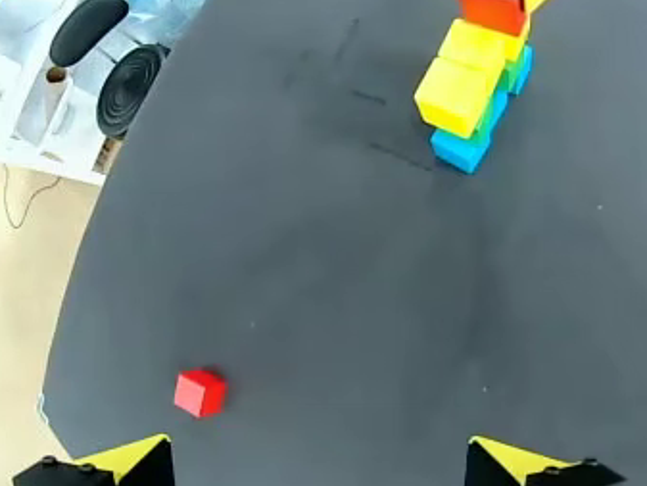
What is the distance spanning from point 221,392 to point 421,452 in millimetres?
174

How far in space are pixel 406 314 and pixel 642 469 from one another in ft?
0.72

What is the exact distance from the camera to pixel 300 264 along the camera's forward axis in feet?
1.03

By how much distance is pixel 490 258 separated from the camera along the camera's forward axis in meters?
0.26

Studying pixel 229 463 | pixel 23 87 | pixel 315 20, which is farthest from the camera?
pixel 23 87

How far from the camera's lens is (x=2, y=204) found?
6.658 ft

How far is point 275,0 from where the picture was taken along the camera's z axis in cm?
37.0

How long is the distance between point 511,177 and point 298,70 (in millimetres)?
205

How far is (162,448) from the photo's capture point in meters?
0.09

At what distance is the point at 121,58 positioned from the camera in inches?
41.94

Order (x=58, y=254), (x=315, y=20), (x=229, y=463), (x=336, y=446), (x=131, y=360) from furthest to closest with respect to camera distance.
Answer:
(x=58, y=254) > (x=131, y=360) > (x=315, y=20) > (x=229, y=463) > (x=336, y=446)

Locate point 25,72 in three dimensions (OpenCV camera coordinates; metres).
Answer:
(-0.977, -0.614, 0.996)

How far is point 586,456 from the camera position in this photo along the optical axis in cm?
20.8

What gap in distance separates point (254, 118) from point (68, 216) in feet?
5.68

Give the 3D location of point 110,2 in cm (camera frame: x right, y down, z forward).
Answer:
(-57.3, -68.7, 86.1)

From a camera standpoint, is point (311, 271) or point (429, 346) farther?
point (311, 271)

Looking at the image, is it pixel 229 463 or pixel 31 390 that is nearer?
pixel 229 463

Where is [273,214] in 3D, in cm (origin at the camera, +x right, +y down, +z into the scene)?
(-4.1, -2.4, 33.0)

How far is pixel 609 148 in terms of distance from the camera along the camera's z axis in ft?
0.77

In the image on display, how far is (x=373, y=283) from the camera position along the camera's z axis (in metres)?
0.29

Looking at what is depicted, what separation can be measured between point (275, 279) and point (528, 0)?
26.4 cm

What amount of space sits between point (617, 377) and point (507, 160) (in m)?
0.17

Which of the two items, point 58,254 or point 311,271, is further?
point 58,254
